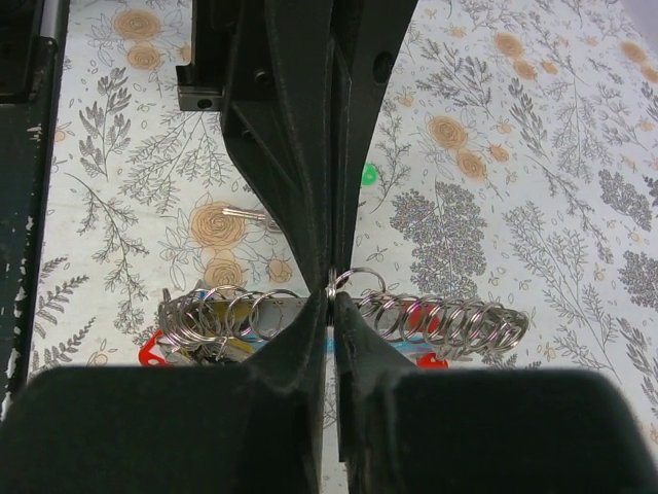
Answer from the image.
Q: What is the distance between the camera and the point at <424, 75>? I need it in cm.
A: around 41.5 cm
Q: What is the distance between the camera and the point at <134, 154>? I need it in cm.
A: around 30.4 cm
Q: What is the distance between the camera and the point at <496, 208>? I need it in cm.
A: around 36.2 cm
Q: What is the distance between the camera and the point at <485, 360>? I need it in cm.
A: around 29.9 cm
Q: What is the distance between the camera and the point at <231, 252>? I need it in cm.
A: around 28.9 cm
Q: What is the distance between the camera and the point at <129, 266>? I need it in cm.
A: around 26.9 cm
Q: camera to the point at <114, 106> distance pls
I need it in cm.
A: around 31.7 cm
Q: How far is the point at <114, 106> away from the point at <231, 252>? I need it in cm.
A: around 15.6 cm
